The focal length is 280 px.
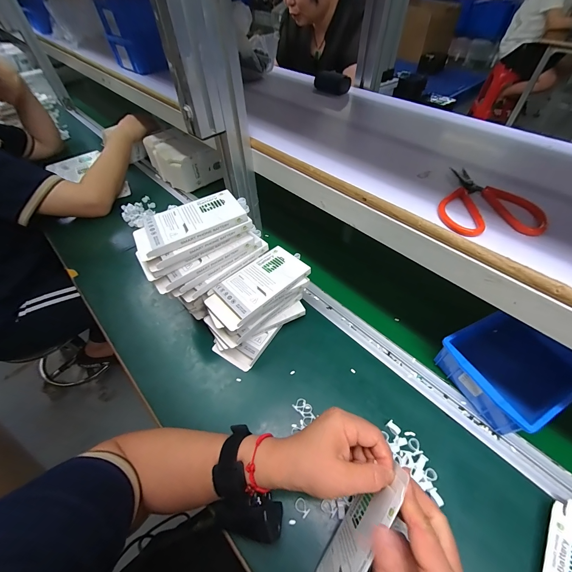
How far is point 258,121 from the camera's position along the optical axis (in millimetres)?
489

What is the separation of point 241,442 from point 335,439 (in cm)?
10.2

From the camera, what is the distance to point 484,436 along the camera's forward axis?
1.192ft

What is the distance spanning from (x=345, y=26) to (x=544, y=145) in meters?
0.820

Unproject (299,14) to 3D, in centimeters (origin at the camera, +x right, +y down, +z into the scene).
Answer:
(4.1, -84.1, 85.5)

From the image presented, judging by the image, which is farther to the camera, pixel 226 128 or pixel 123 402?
pixel 123 402

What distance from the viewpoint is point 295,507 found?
31.9 centimetres

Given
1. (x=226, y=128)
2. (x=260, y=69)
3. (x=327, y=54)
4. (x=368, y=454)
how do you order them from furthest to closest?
1. (x=327, y=54)
2. (x=260, y=69)
3. (x=226, y=128)
4. (x=368, y=454)

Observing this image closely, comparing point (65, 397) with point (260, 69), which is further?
point (65, 397)

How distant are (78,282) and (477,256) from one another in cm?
67.2

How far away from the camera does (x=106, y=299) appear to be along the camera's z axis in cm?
52.9

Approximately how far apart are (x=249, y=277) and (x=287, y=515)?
0.301m

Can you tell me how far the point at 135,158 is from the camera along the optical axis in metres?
0.795

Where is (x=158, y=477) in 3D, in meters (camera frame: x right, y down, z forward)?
(-0.132, 0.197, 0.284)

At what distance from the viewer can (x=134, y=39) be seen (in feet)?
1.996

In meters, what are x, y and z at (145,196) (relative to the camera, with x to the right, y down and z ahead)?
(-0.354, -0.226, 0.695)

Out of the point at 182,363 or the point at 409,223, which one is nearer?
the point at 409,223

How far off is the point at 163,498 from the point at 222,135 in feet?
1.461

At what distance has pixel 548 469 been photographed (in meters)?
0.343

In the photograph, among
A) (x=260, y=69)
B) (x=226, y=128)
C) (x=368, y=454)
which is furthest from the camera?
(x=260, y=69)

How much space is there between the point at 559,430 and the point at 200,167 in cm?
87.0

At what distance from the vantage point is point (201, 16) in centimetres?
29.9

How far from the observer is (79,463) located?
26.3 cm
